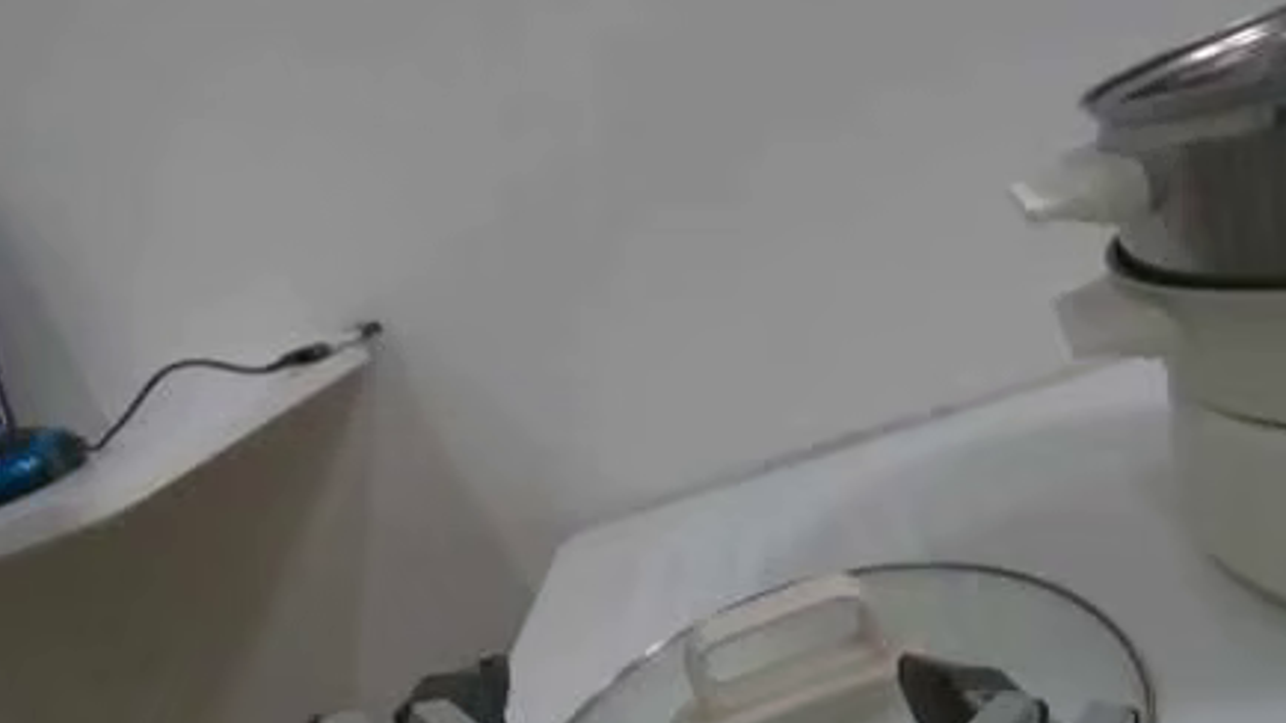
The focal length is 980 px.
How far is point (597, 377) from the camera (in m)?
0.781
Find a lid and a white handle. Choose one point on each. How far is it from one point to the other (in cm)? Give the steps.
Lid: pixel (768, 685), depth ~ 43.5 cm
White handle: pixel (840, 665), depth ~ 43.2 cm
Gap in the image plane ~ 3.3 cm
Depth gap = 43.5 - 43.2 = 0.3 cm
Total distance = sqrt(gap in the image plane**2 + depth gap**2) = sqrt(3.3**2 + 0.3**2) = 3.3 cm
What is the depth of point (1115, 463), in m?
0.583
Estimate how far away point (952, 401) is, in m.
0.757
